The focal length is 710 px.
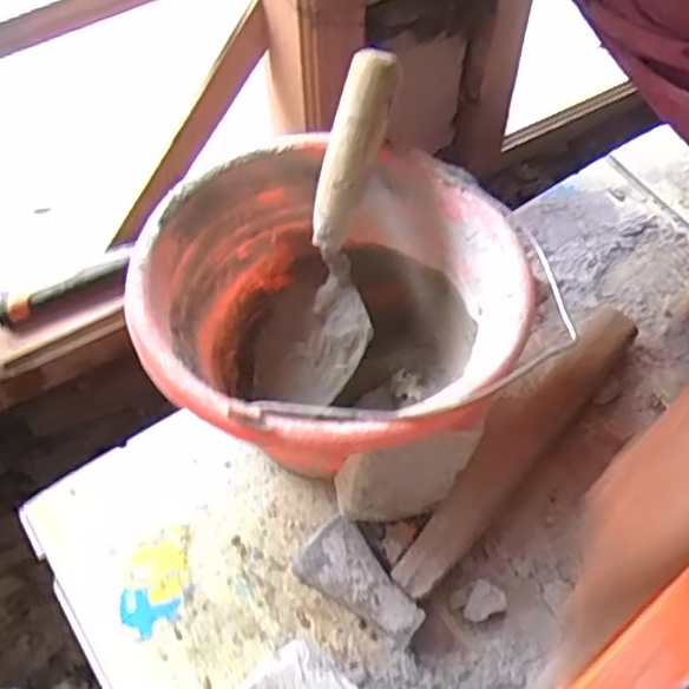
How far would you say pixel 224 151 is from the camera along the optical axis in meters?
0.67

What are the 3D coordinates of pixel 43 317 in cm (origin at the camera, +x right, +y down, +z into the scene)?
(-26.9, -2.4, 63.5)

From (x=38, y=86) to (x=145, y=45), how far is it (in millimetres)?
95

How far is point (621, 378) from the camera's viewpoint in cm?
58.4

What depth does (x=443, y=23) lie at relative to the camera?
602mm

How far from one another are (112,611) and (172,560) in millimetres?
51

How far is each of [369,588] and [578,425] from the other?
0.21 metres

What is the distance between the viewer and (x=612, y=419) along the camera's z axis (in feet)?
1.84

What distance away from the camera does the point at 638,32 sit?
495 mm

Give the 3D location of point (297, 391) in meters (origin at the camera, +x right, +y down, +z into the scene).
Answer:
(-0.035, 0.035, 0.536)

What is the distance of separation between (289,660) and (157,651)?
124 mm

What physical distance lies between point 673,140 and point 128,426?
2.084 ft

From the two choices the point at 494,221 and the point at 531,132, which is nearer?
the point at 494,221

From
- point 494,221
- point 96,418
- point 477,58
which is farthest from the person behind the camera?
point 96,418

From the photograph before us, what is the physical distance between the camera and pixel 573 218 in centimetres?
66.6

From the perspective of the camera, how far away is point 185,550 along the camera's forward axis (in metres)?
0.51

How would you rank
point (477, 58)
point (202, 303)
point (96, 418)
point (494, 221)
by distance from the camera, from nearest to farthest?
point (494, 221), point (202, 303), point (477, 58), point (96, 418)

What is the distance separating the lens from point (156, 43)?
0.61 m

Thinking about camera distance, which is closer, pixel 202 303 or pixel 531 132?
pixel 202 303

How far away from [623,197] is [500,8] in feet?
0.68

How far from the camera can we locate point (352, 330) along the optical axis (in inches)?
20.69

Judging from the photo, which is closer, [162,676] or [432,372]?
[162,676]

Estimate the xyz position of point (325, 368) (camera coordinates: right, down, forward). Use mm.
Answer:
(-15, 18, 534)
